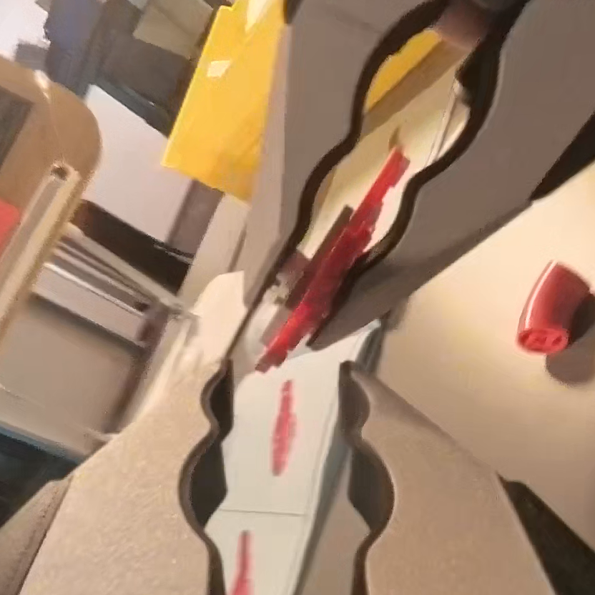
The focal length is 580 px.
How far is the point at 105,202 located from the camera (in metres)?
4.870

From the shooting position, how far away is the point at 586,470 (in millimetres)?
155

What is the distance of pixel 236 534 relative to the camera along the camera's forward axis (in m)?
0.284

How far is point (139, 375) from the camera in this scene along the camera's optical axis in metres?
4.068

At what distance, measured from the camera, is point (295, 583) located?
22.3 centimetres

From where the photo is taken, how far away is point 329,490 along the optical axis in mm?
246

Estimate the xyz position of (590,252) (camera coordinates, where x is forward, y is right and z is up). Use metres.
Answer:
(0.204, 0.099, 0.012)

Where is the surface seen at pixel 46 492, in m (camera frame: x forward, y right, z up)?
(0.087, -0.040, -0.032)

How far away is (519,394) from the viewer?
0.627 feet

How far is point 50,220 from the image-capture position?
470 mm

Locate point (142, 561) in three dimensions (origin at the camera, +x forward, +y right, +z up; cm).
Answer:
(7.3, -2.1, -3.7)

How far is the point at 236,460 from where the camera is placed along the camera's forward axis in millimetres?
324
